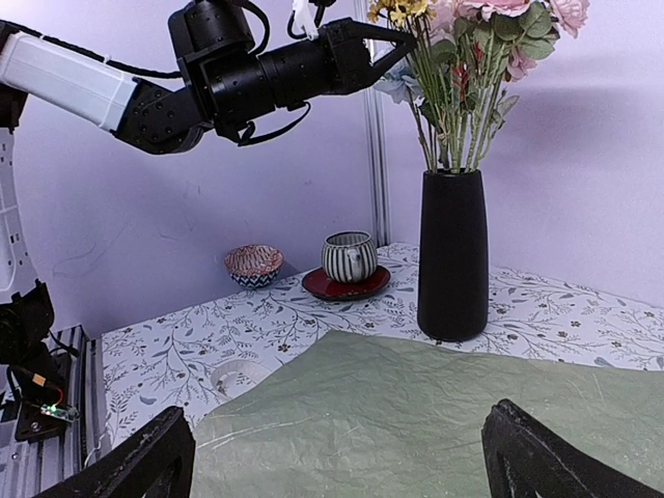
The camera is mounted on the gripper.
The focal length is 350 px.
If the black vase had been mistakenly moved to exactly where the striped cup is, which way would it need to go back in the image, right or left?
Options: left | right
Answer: right
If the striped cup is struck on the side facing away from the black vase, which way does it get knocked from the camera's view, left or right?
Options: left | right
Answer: right
